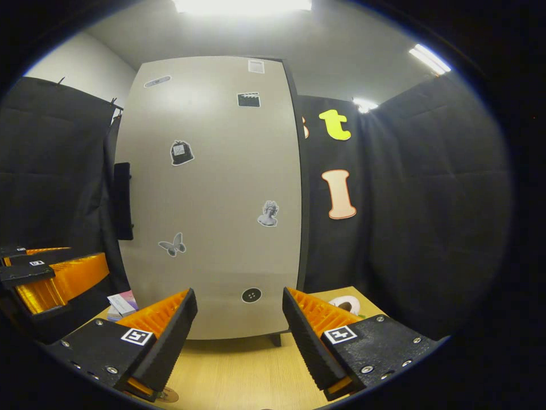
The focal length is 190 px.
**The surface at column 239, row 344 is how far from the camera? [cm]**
Approximately 40.0 cm.

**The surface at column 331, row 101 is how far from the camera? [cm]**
Approximately 104.4 cm.

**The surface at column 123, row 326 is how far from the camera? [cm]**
Approximately 5.1 cm.

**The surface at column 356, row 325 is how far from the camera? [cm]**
Approximately 7.4 cm.

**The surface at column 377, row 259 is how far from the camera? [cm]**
Approximately 85.8 cm.

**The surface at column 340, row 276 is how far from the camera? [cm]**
Approximately 90.7 cm.

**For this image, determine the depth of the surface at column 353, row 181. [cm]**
Roughly 97.1 cm from the viewpoint.

